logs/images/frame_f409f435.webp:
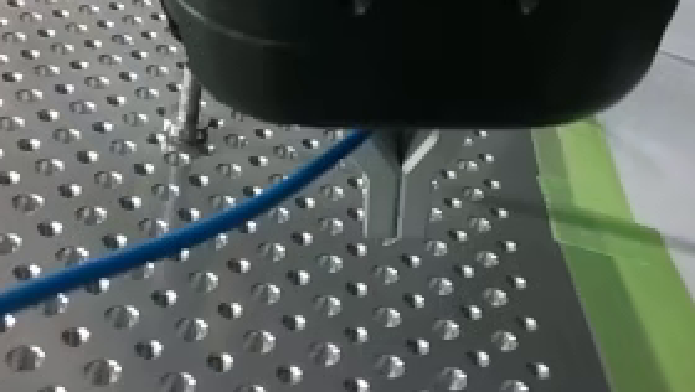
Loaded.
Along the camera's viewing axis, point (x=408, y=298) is 25.6 cm out.
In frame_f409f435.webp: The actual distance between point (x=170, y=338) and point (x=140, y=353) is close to 0.9 cm.
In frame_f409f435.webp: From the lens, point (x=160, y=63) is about 33.3 cm away.
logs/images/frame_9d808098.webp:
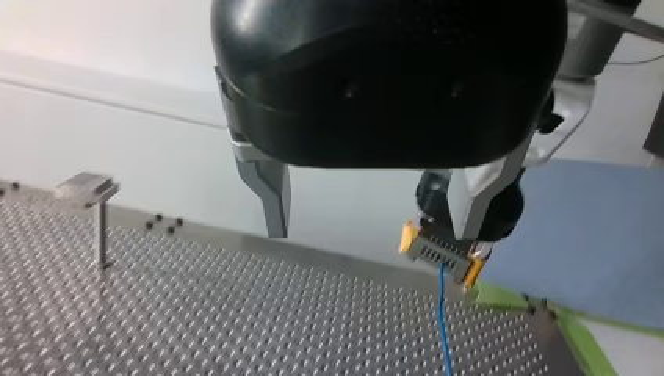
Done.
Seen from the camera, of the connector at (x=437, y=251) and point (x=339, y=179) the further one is point (x=339, y=179).
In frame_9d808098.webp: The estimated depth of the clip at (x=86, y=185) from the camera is 46.9 cm.
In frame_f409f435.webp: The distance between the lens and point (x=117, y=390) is 19.9 cm.
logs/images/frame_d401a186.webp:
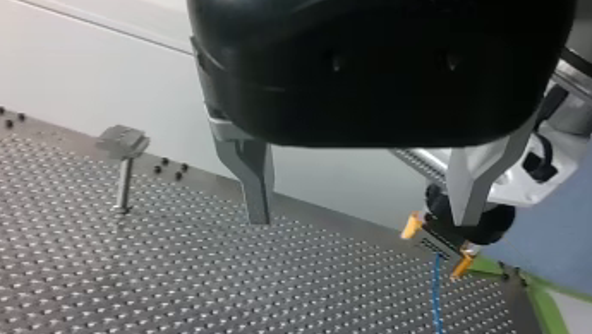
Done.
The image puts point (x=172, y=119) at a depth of 126.1 cm.
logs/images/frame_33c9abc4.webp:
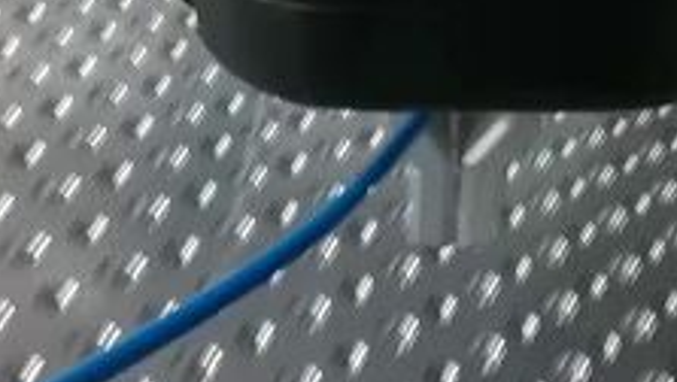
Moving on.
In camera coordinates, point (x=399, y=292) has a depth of 21.1 cm.
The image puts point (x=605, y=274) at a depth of 23.3 cm.
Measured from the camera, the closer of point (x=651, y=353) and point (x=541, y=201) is point (x=651, y=353).
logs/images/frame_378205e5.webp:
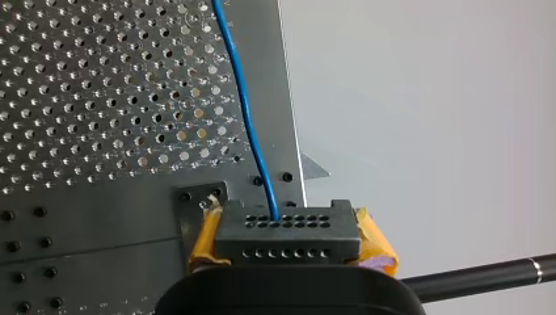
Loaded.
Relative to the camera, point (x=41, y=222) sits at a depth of 38.3 cm.
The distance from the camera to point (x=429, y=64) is 42.7 cm.
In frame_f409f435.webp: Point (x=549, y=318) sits 26.6 cm from the camera.
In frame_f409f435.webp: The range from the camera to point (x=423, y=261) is 27.2 cm.
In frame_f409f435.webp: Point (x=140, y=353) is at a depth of 21.2 cm.
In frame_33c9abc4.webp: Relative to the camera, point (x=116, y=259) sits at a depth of 19.8 cm.
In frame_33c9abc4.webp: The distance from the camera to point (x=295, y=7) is 8.2 cm.
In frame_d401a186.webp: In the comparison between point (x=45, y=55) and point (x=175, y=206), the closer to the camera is point (x=175, y=206).
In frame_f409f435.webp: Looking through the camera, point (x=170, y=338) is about 21.6 cm away.
